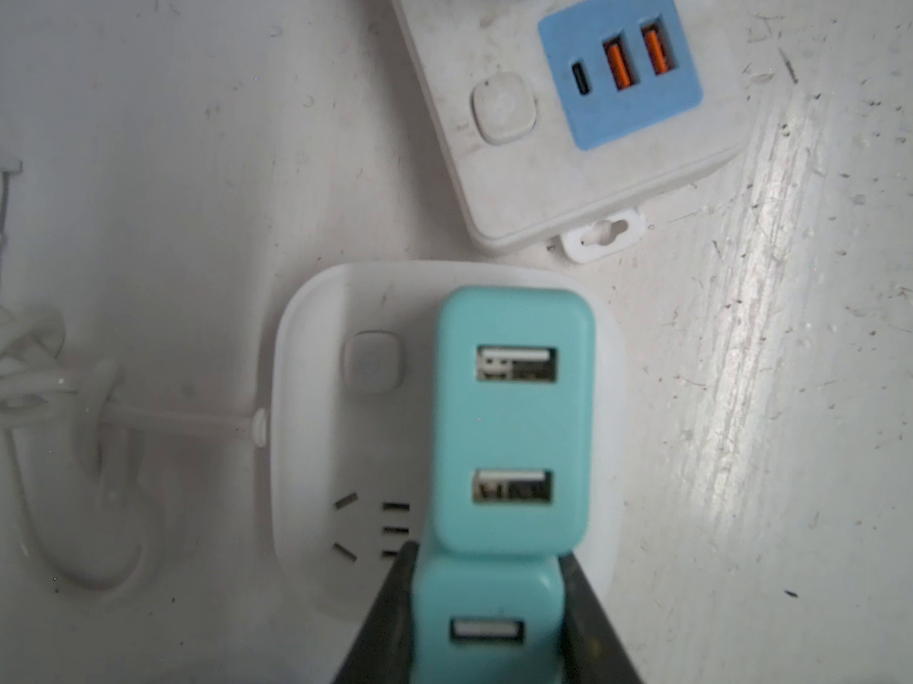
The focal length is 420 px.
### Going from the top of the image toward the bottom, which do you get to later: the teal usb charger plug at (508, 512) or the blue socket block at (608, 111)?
The teal usb charger plug

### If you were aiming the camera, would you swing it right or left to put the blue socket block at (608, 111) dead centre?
Right

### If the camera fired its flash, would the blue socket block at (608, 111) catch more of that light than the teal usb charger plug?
No

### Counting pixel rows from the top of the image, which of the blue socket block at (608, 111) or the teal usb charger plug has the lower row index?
The blue socket block

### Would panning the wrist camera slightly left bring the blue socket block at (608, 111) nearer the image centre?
No

